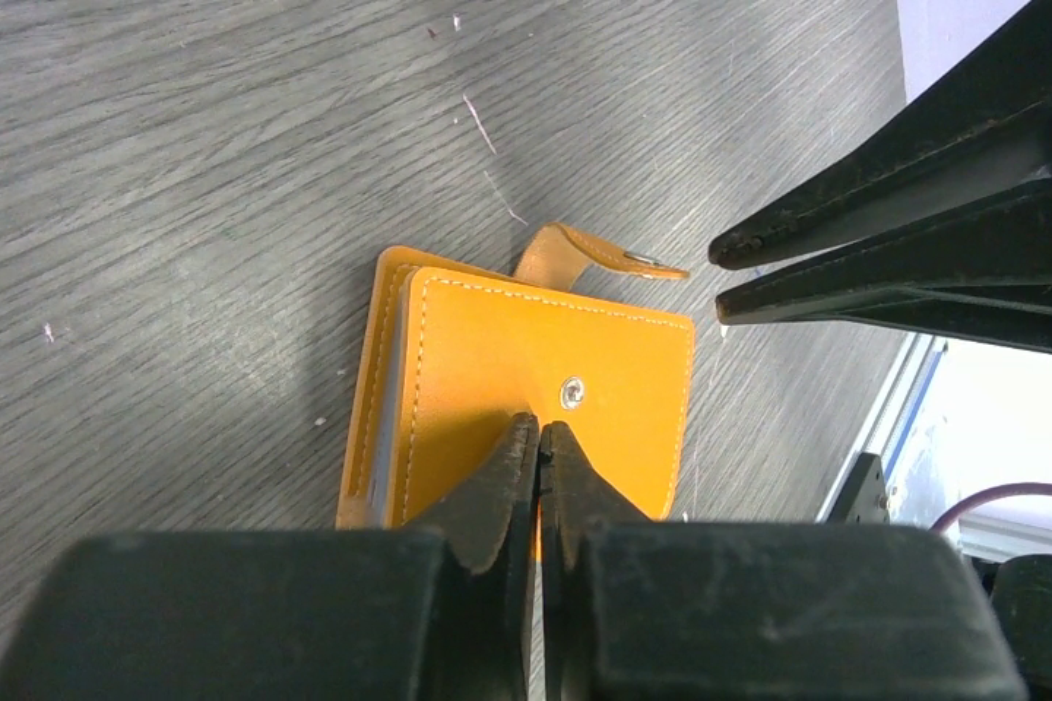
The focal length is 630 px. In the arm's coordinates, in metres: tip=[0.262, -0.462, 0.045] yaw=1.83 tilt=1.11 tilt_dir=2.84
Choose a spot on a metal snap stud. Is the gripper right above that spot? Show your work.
Metal snap stud: at (570, 390)
Going straight down, the gripper lands at: (465, 421)
Offset right in the image ≈ 0.012 m
Offset up in the image ≈ 0.008 m
Image right, in the arm's axes = (cos(yaw), sin(yaw)) = (cos(1.83), sin(1.83)) = (-0.256, 0.967)
Image up, in the arm's axes = (-sin(yaw), cos(yaw)) = (-0.967, -0.256)
Move = offset right · image right + offset up · image up = 0.012 · (-0.256, 0.967) + 0.008 · (-0.967, -0.256) = (-0.011, 0.010) m
Goal = tip + move = (0.262, -0.462) + (-0.011, 0.010) = (0.251, -0.452) m
Distance to move = √((-0.011)² + 0.010²) = 0.015 m
Lined up (within 0.02 m)? 0.015 < 0.02, so yes
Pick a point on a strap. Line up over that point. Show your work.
Strap: at (585, 251)
Going straight down, the gripper lands at: (465, 421)
Offset right in the image ≈ 0.033 m
Offset up in the image ≈ 0.047 m
Image right, in the arm's axes = (cos(yaw), sin(yaw)) = (cos(1.83), sin(1.83)) = (-0.256, 0.967)
Image up, in the arm's axes = (-sin(yaw), cos(yaw)) = (-0.967, -0.256)
Move = offset right · image right + offset up · image up = 0.033 · (-0.256, 0.967) + 0.047 · (-0.967, -0.256) = (-0.054, 0.020) m
Goal = tip + move = (0.262, -0.462) + (-0.054, 0.020) = (0.208, -0.442) m
Distance to move = √((-0.054)² + 0.020²) = 0.058 m
Lined up before moving (within 0.02 m)? 0.058 ≥ 0.02, so no
